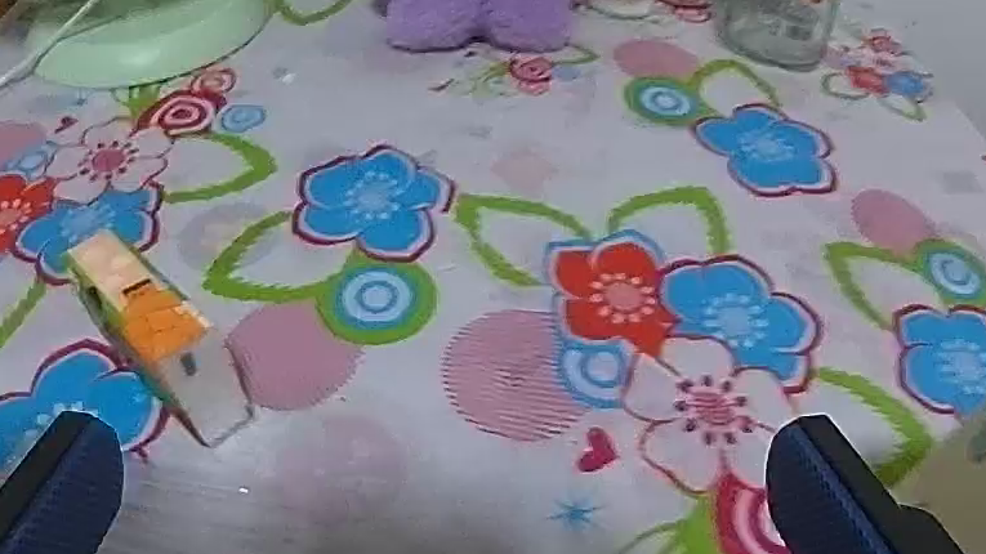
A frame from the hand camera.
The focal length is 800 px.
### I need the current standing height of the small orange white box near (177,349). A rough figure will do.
0.05 m.

